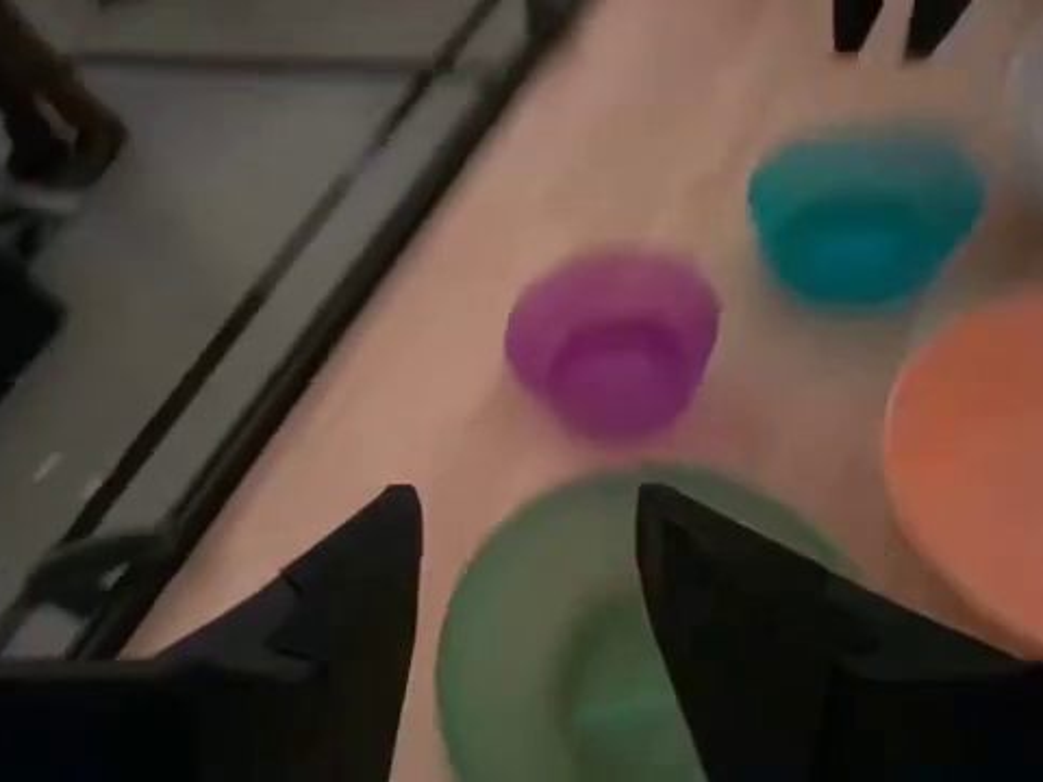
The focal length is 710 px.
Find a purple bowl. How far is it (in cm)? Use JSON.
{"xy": [613, 322], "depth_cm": 44.5}
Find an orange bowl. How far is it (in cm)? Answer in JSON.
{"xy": [1024, 409], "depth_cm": 32.9}
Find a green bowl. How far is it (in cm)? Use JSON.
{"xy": [557, 696], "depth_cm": 30.6}
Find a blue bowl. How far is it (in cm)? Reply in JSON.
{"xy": [865, 196], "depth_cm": 43.6}
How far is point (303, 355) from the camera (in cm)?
49.2
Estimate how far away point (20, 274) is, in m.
1.77
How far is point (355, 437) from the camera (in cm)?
46.0
